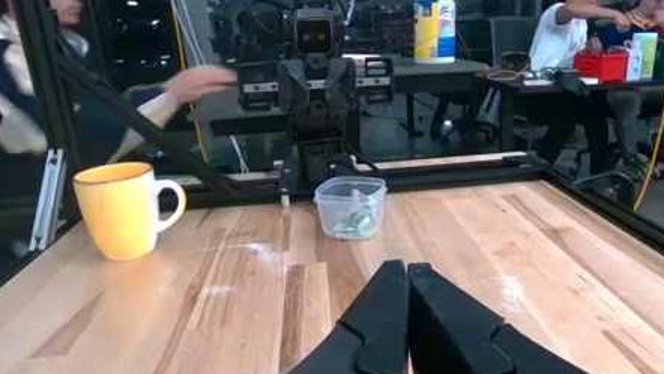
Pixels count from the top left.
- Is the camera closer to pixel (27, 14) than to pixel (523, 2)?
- Yes.
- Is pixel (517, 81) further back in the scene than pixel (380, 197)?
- Yes.
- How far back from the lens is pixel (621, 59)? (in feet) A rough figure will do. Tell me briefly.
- Roughly 7 ft from the viewpoint.
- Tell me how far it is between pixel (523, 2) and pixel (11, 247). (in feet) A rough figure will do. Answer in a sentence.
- The distance is about 12 ft.
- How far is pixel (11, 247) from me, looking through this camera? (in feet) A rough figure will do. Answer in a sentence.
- The depth is 2 ft.
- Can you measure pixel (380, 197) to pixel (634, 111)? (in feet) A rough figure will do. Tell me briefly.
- Best guess: 7 ft.
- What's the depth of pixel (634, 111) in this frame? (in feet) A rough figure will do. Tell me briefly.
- About 7 ft from the camera.
